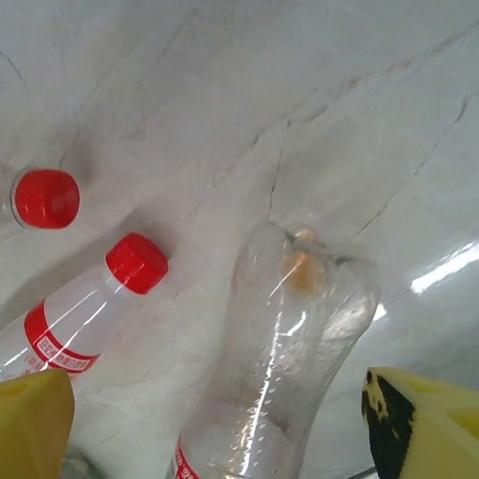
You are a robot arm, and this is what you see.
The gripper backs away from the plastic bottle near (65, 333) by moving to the right.
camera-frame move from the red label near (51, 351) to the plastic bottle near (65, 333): 7 mm right, 9 mm up and 0 mm forward
